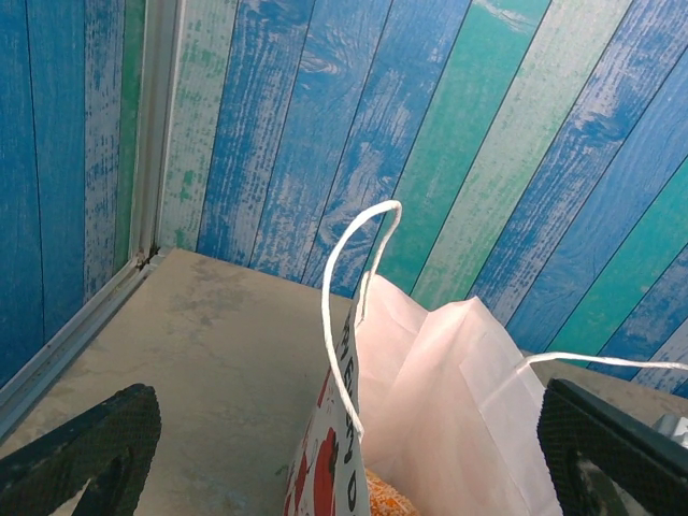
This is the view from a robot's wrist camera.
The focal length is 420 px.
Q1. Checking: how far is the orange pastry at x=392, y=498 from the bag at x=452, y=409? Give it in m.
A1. approximately 0.084m

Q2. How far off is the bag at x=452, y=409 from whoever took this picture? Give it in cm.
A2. approximately 32.8cm

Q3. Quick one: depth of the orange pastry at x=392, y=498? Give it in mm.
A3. approximately 326mm

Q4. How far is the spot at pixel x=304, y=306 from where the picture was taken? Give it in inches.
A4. approximately 26.7in

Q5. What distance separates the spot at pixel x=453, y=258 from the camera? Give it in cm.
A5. approximately 70.8cm

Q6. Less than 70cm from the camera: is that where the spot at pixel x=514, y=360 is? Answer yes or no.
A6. yes

